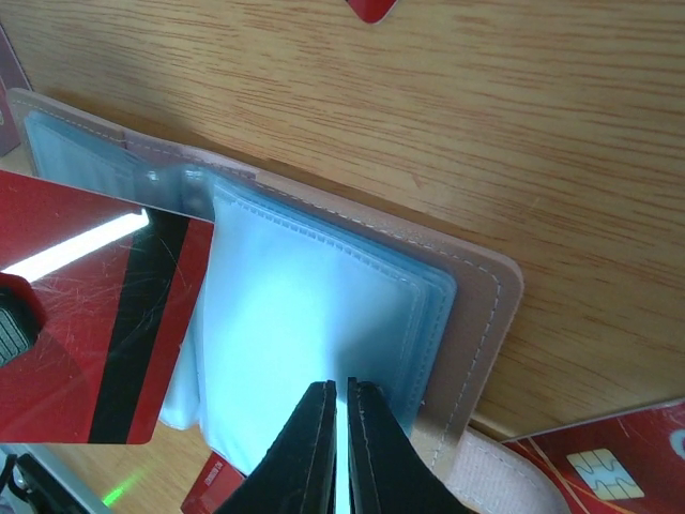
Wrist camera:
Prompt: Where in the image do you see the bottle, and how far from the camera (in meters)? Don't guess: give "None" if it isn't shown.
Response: None

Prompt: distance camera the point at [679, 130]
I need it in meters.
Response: 0.053 m or so.

